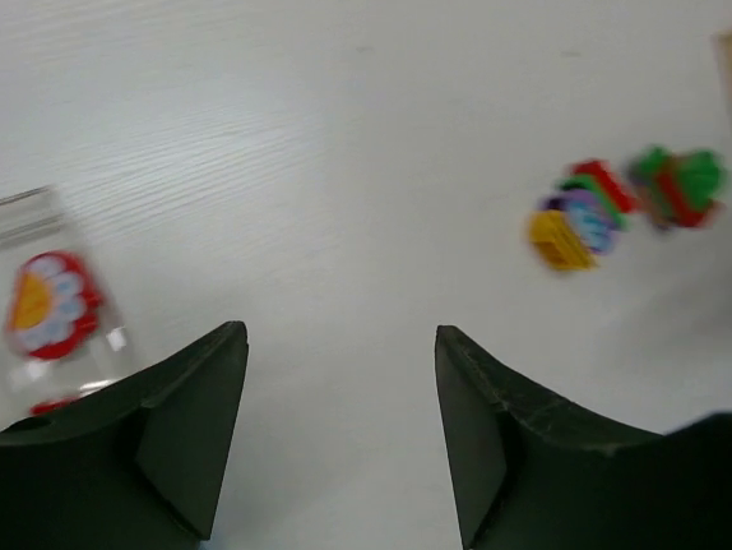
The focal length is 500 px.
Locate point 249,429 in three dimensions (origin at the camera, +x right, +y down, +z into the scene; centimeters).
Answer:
(-8.3, 11.0, 35.4)

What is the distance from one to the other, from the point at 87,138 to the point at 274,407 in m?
0.220

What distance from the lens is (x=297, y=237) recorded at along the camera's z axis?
1.197ft

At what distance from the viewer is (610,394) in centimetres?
47.0

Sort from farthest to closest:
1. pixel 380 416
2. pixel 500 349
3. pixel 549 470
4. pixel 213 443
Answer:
1. pixel 500 349
2. pixel 380 416
3. pixel 213 443
4. pixel 549 470

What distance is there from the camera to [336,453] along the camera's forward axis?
0.377 metres

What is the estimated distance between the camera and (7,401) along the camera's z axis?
0.946ft

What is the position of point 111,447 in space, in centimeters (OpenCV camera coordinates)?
(-3.6, 2.4, 6.9)

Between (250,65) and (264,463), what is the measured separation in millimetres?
284

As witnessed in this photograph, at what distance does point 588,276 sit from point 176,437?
438 mm

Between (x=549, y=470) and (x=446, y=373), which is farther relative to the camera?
(x=446, y=373)

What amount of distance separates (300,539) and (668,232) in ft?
1.442

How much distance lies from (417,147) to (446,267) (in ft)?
0.323

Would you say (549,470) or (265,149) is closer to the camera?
(549,470)

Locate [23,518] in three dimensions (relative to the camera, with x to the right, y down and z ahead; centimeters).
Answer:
(-3.9, 2.8, 5.5)

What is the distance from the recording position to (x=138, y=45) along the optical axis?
326 mm

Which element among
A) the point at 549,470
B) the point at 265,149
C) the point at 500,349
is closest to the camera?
the point at 549,470

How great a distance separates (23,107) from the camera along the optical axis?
0.303m

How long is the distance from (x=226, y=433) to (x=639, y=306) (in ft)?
1.518

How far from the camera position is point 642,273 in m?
0.482

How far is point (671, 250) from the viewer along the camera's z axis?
496 millimetres

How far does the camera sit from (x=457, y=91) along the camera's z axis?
1.345ft
